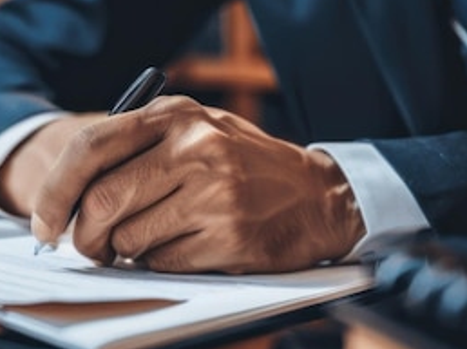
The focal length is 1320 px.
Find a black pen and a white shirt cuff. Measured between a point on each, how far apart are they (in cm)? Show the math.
Black pen: at (125, 103), depth: about 69.9 cm
White shirt cuff: at (375, 196), depth: about 68.2 cm
Offset in the image plane: about 13.8 cm
Depth offset = 69.9 - 68.2 = 1.7 cm
Distance = sqrt(offset in the image plane^2 + depth offset^2) = sqrt(13.8^2 + 1.7^2) = 13.9 cm
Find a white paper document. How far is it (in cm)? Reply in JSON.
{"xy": [26, 277], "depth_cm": 60.4}
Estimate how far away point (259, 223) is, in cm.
65.8
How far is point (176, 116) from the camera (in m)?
0.670
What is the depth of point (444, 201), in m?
0.675
